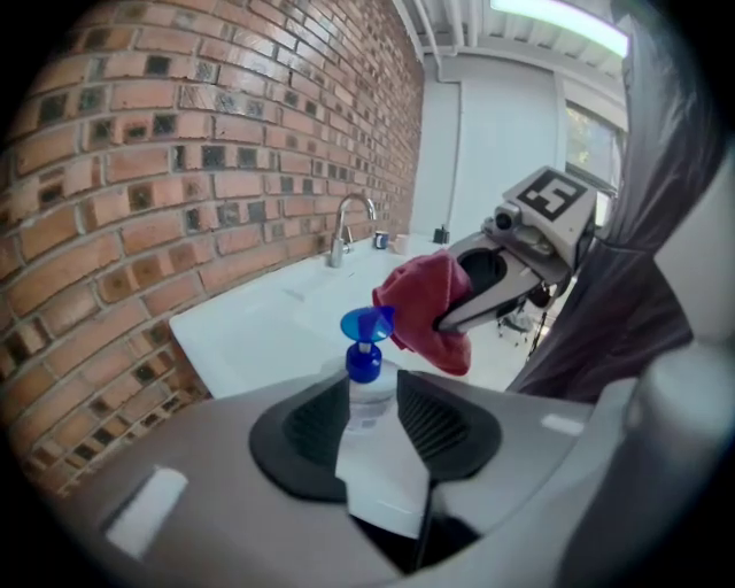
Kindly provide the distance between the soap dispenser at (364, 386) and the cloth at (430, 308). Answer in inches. 3.4 inches
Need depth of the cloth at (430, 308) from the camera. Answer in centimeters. 13.9 centimeters
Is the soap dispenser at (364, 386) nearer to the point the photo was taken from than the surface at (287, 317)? yes
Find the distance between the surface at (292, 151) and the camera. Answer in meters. 0.369 meters
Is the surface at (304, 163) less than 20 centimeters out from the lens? no
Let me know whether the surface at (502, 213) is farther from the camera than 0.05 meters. yes
